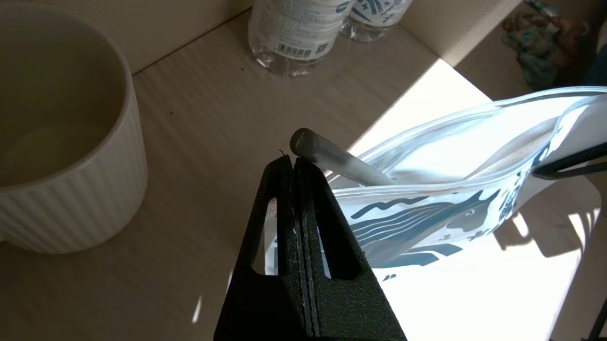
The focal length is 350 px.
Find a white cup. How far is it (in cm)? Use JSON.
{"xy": [30, 163], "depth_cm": 20.7}
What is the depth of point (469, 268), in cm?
24.8
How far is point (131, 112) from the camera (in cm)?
14.2
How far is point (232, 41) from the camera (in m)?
0.291
